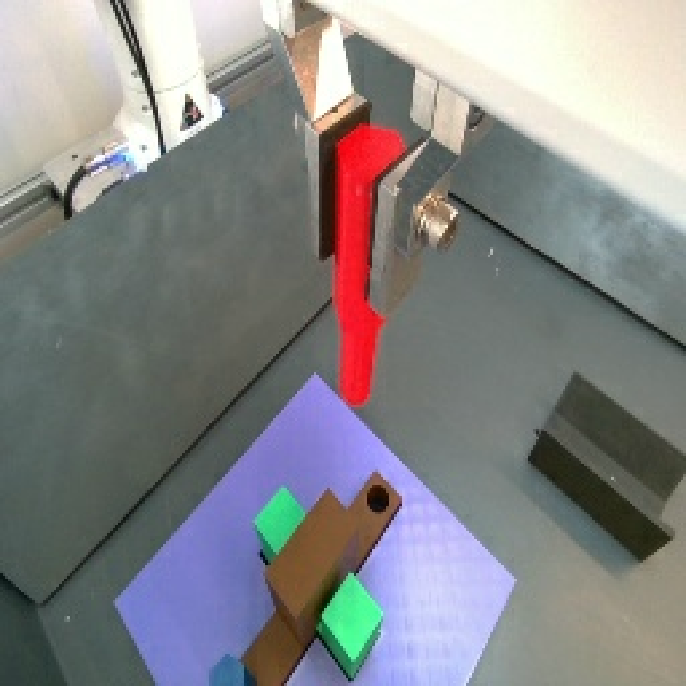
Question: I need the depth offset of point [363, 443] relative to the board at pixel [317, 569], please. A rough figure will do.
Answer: About 131 millimeters.

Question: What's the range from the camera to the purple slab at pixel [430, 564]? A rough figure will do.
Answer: About 345 millimeters.

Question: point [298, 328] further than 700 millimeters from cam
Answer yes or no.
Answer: No.

